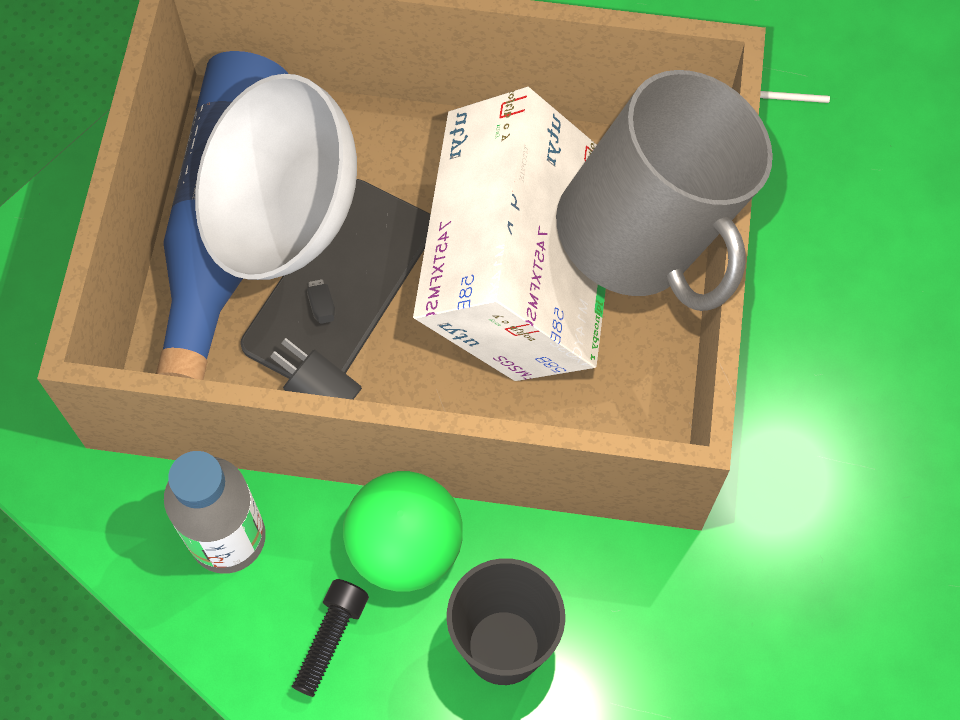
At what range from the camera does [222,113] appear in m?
1.025

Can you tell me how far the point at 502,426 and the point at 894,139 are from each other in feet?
1.316

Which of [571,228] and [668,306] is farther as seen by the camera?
[668,306]

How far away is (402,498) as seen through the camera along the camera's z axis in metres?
0.912

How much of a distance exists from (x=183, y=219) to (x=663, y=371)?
0.329 metres

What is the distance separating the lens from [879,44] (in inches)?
44.12

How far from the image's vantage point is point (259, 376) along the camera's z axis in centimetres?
101.6

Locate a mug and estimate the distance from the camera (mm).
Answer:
(649, 214), 879 mm

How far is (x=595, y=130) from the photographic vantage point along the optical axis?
3.573 ft

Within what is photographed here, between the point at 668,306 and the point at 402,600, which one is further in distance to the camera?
the point at 668,306

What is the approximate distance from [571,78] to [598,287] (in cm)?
15.5

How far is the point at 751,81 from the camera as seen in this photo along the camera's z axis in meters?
0.968

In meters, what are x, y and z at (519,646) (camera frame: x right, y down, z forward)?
(0.024, 0.176, 0.946)

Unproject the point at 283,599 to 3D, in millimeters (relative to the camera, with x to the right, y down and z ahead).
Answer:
(-123, 149, 961)

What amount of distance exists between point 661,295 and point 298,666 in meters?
0.342

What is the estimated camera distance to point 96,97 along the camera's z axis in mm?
1836

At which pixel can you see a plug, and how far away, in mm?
(316,375), 975 mm

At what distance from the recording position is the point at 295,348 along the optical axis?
98.3 centimetres

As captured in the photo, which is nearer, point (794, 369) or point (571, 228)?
point (571, 228)
